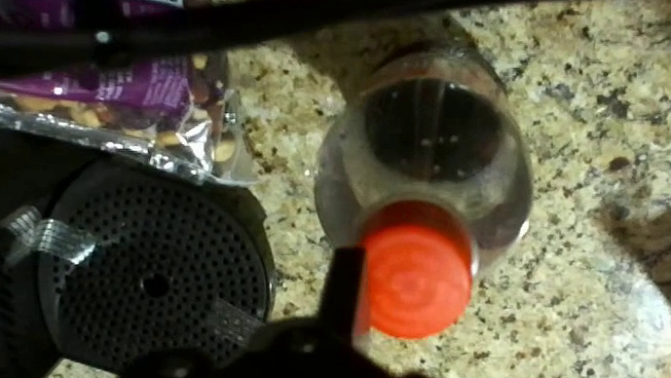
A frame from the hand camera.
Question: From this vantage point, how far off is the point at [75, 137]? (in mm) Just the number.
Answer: 297

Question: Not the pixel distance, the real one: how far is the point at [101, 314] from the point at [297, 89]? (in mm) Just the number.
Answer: 152

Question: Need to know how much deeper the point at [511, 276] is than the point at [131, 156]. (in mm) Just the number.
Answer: 70

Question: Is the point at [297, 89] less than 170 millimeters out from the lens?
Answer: nope

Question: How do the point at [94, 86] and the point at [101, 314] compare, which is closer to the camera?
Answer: point at [94, 86]

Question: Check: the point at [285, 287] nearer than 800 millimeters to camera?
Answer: yep

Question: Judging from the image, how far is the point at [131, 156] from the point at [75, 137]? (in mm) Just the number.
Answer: 31

